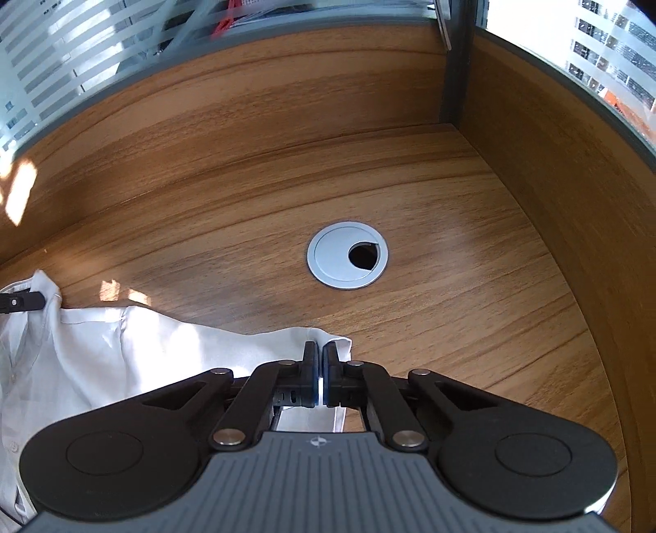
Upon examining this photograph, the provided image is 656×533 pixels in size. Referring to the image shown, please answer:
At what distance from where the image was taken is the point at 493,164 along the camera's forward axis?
0.850 feet

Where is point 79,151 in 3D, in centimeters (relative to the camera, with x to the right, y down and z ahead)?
(-25.5, -13.4, 23.5)

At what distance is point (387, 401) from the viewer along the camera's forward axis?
0.07 m

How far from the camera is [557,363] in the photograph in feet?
0.52

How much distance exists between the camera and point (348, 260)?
221mm

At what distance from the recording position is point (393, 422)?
0.203 feet

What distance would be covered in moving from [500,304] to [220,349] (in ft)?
0.64

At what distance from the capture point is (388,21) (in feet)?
0.67

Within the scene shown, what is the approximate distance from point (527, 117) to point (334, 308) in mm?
226

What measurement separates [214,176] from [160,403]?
0.900 ft

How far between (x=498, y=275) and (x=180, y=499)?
0.23 metres

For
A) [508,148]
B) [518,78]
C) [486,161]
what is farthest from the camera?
[486,161]

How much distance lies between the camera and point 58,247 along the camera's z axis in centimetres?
28.9

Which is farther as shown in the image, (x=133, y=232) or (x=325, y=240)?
(x=133, y=232)

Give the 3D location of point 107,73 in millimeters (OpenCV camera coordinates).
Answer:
(-198, -192, 190)

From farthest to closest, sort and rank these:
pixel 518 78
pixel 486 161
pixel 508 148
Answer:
1. pixel 486 161
2. pixel 508 148
3. pixel 518 78

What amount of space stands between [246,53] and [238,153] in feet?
0.37

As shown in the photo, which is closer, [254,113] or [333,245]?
[333,245]

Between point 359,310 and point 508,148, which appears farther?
point 508,148

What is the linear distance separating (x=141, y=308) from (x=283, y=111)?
0.22 metres

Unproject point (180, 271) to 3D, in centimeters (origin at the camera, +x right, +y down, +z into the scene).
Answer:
(-11.3, -0.4, 23.8)

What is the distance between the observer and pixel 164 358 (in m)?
0.19

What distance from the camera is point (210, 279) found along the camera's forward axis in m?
0.23
